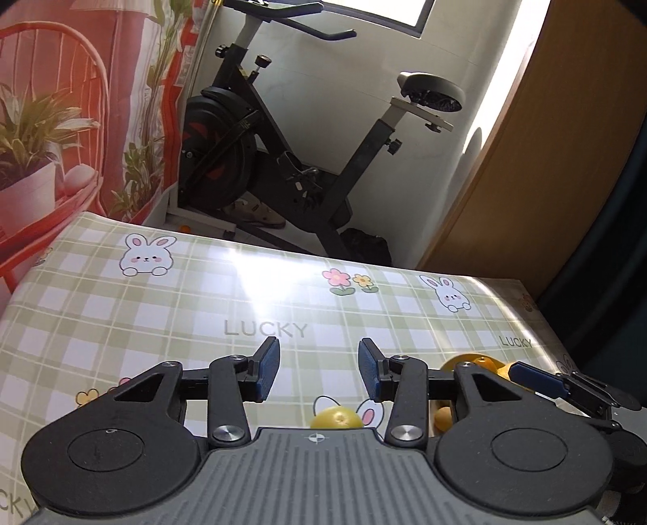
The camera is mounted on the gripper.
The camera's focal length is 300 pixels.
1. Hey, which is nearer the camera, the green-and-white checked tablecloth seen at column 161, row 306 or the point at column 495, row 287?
The green-and-white checked tablecloth seen at column 161, row 306.
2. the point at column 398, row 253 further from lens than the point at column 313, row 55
Yep.
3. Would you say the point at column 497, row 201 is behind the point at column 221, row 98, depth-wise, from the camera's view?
Nope.
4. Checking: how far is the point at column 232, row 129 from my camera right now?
Approx. 90.9 cm.
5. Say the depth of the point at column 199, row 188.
Approx. 109.4 cm.
